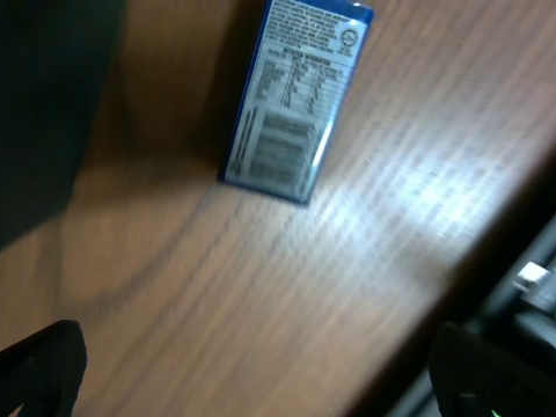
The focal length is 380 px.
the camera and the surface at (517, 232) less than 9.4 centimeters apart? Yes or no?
no
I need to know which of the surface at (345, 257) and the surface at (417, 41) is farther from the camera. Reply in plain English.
Looks like the surface at (345, 257).
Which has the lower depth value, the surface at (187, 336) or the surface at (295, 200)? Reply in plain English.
the surface at (295, 200)
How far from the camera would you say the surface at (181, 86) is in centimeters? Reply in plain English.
Somewhere near 15.7 centimeters.
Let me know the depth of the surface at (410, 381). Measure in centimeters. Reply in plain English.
It's about 19.8 centimeters away.
